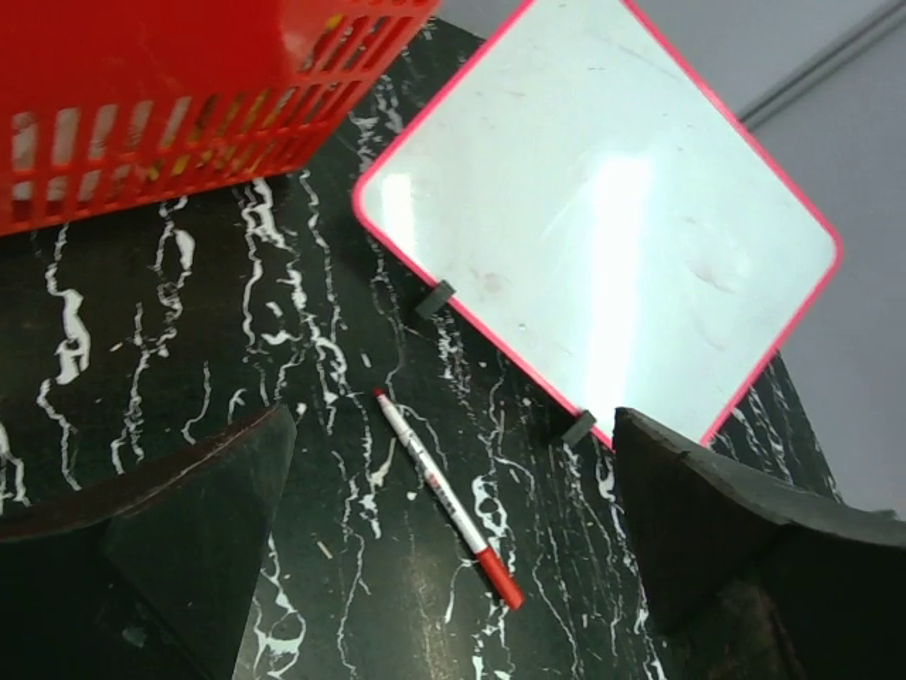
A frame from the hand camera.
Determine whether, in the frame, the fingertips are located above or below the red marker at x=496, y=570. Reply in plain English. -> In the frame, the fingertips are above the red marker at x=496, y=570.
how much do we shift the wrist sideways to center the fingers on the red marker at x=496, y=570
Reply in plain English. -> 2.9 centimeters right or so.
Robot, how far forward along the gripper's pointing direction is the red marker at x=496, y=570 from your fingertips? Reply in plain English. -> 4.0 centimeters in the pointing direction.
